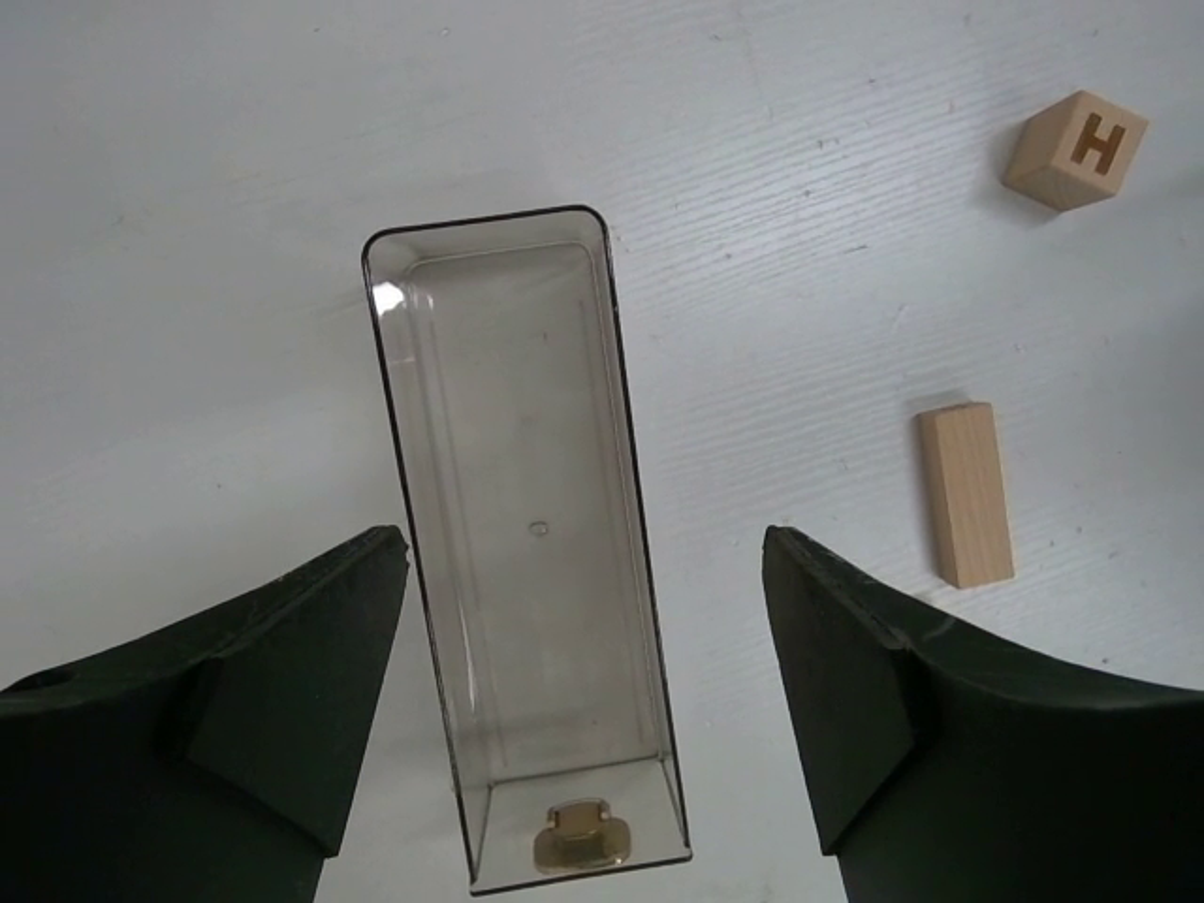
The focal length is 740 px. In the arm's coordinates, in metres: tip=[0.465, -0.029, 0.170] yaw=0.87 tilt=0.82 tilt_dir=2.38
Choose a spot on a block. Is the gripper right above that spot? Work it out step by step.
Block: pixel (1077, 149)
Spot straight below the gripper: (572, 473)
Error right in the picture ≈ 0.188 m
Error up in the picture ≈ 0.121 m
Picture right, in the arm's axes = (cos(yaw), sin(yaw)) = (cos(0.87), sin(0.87)) = (0.645, 0.764)
Picture up, in the arm's axes = (-sin(yaw), cos(yaw)) = (-0.764, 0.645)
Move = error right · picture right + error up · picture up = 0.188 · (0.645, 0.764) + 0.121 · (-0.764, 0.645) = (0.029, 0.222) m
Goal = tip + move = (0.465, -0.029) + (0.029, 0.222) = (0.494, 0.193) m
Distance to move = √(0.029² + 0.222²) = 0.224 m
Lined up (within 0.02 m)? 0.224 ≥ 0.02, so no
